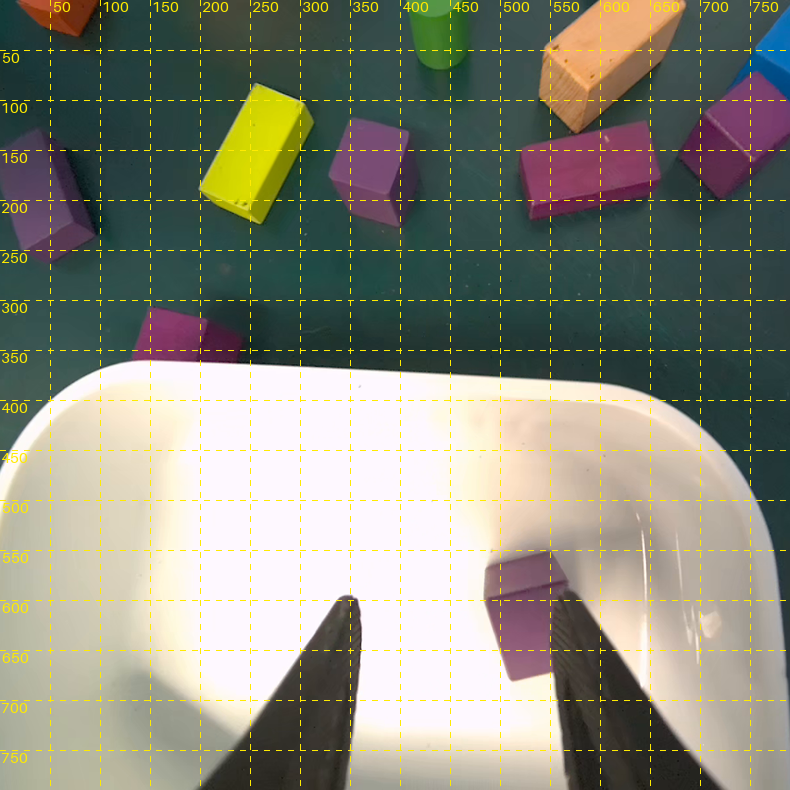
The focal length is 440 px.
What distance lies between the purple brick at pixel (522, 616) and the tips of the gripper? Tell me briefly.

About 7.5 cm straight-line.

